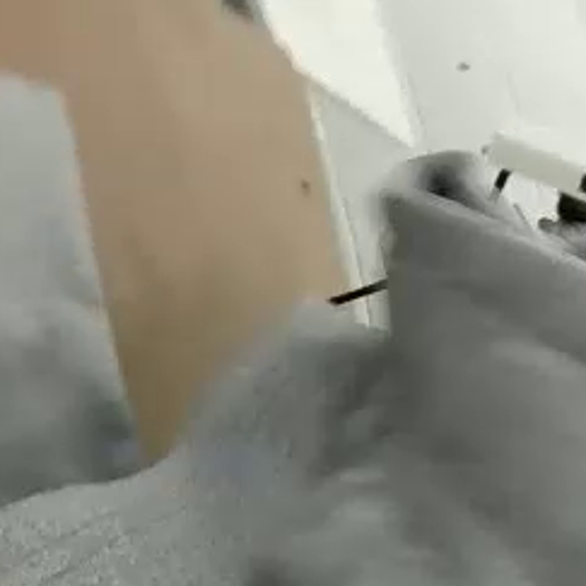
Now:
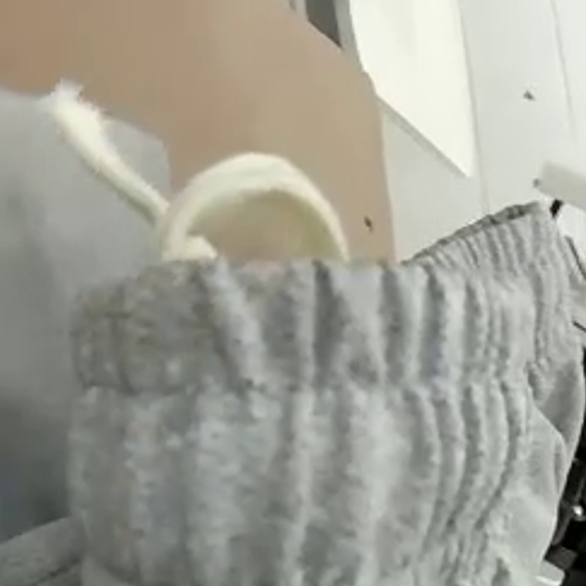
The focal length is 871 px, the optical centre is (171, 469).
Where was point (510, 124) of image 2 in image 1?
[449, 100]
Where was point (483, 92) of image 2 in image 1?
[418, 73]
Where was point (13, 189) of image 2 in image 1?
out of view
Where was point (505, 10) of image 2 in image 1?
out of view
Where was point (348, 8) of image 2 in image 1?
out of view
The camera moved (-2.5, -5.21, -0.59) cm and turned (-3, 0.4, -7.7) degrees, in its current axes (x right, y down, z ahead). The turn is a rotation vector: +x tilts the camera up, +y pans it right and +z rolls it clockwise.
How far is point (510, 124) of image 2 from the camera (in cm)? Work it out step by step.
Match in image 1: (449, 100)
Lens distortion: too large to triangulate
Depth: about 146.1 cm
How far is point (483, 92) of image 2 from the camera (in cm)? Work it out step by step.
Match in image 1: (418, 73)
Lens distortion: too large to triangulate
Depth: about 146.5 cm
